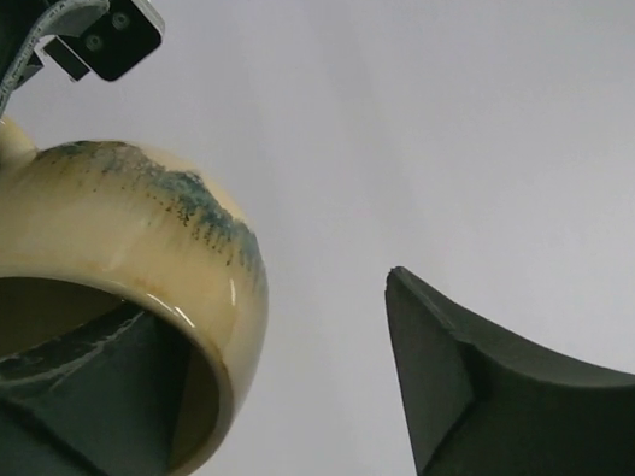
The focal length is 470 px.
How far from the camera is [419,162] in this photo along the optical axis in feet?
1.922

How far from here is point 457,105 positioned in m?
0.600

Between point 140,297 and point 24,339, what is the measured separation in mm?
67

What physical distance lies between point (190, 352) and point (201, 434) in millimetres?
22

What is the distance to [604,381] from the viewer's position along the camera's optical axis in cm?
6.4

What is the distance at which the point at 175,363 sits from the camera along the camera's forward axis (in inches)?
4.75

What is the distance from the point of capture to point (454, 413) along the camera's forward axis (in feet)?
0.295

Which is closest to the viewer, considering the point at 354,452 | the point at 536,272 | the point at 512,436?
the point at 512,436

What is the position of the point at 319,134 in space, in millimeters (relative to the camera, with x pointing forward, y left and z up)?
(597, -3, 133)

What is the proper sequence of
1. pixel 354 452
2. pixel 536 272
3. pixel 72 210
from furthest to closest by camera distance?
pixel 536 272, pixel 354 452, pixel 72 210

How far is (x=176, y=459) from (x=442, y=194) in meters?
0.501

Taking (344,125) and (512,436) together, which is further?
(344,125)

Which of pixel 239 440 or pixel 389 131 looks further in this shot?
pixel 389 131

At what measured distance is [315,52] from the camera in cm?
62.1

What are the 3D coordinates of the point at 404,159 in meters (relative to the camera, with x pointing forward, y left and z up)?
(0.587, -0.108, 0.098)

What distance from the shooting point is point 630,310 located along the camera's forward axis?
1.781ft

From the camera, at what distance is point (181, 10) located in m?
0.644

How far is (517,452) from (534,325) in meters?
0.528

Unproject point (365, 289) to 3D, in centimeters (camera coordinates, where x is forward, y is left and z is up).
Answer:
(55.6, -5.6, -6.0)

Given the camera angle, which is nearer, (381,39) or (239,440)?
(239,440)

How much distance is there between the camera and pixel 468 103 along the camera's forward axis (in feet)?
1.971

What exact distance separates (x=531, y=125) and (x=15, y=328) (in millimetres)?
604
